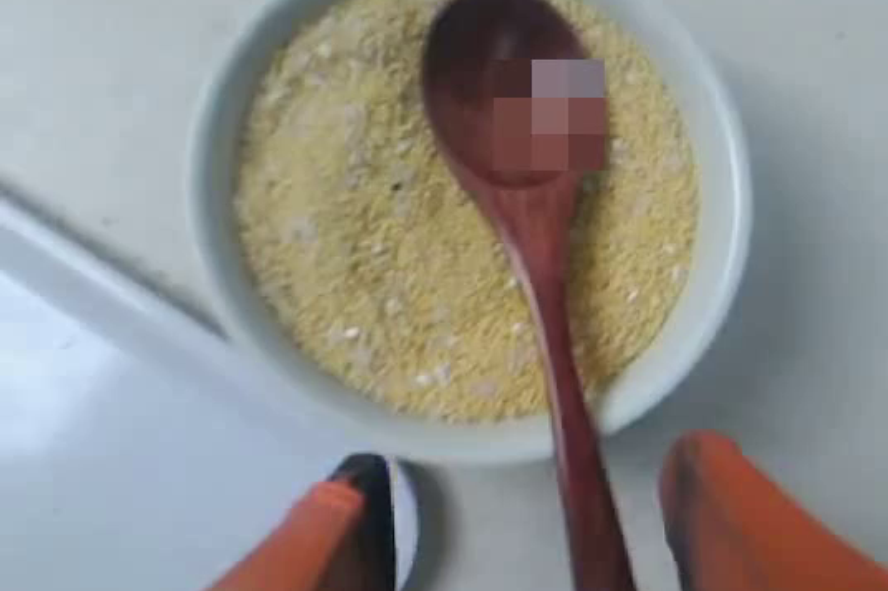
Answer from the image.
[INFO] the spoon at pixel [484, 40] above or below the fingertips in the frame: above
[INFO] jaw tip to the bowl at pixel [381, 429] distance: 6.8 cm
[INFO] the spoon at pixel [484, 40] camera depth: 19.0 cm
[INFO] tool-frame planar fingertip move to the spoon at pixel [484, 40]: 1.1 cm left / 6.1 cm up
